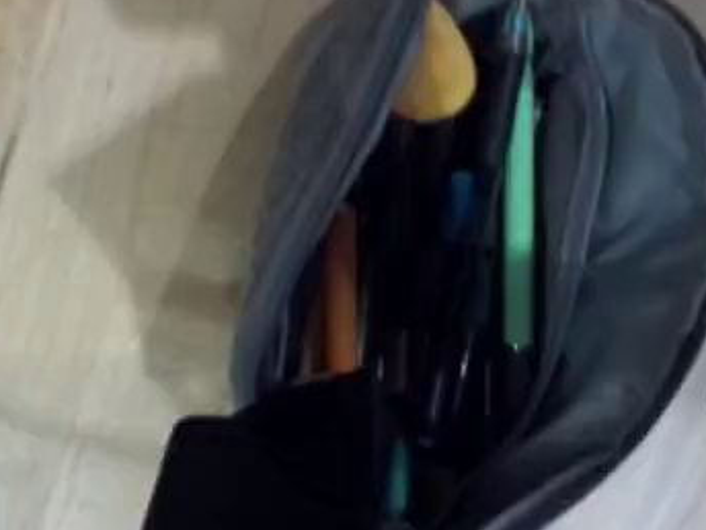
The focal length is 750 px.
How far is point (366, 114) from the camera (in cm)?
18.8
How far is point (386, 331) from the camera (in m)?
0.243
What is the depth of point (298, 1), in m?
0.243
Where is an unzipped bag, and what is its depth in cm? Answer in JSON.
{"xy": [631, 222], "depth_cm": 22.7}
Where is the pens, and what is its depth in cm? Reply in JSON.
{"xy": [520, 200], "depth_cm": 24.7}
